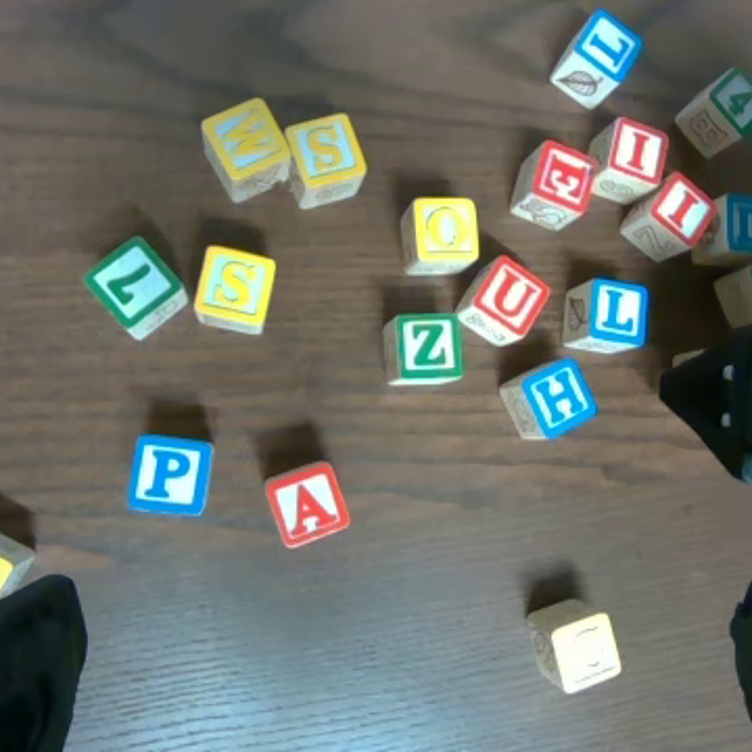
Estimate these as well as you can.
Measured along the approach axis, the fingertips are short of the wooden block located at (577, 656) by 6.0 in.
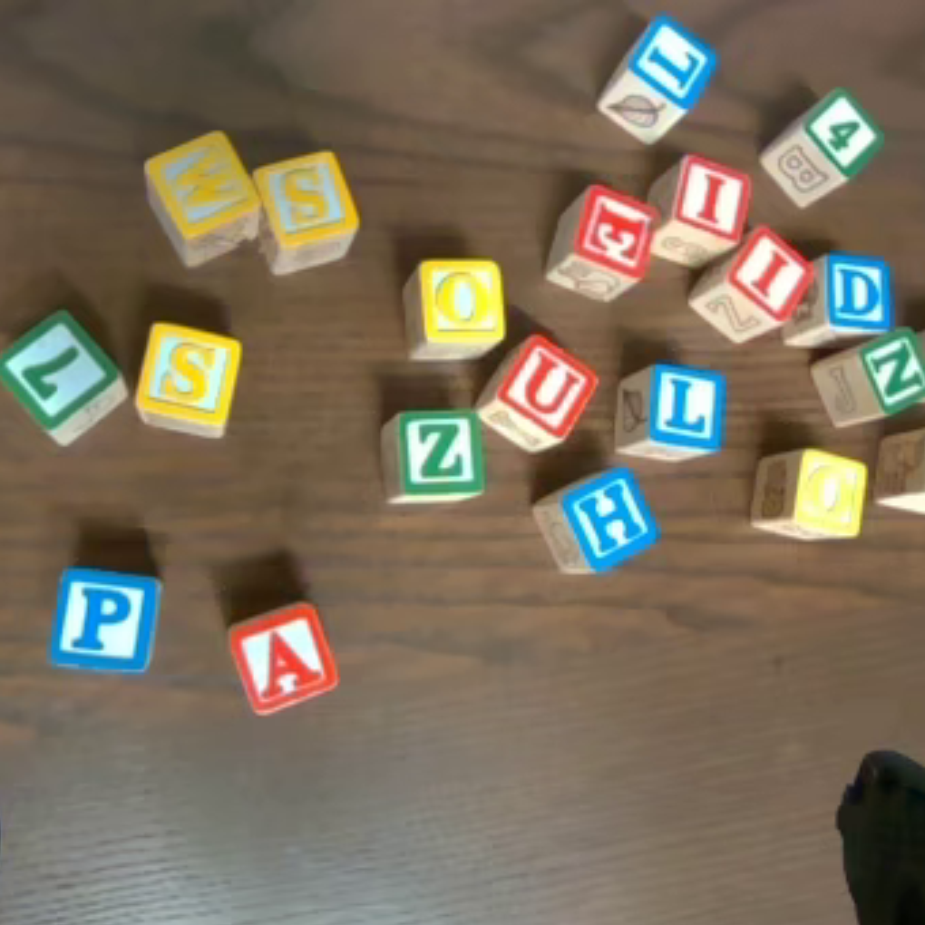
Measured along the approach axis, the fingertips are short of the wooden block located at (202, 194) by 9.6 in.
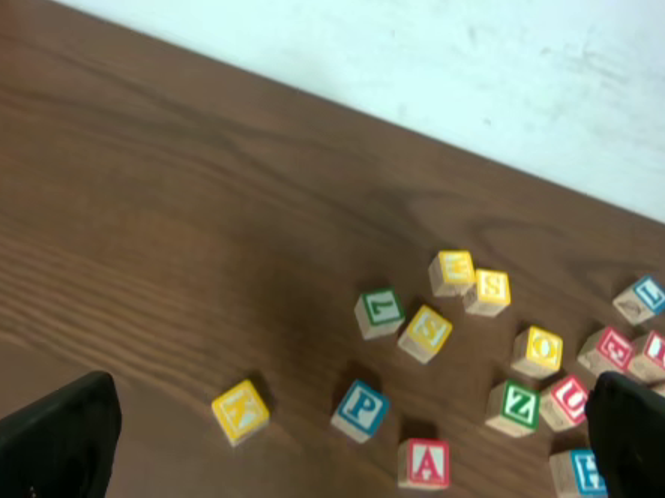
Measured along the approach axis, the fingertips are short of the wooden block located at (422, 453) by 6.6 in.
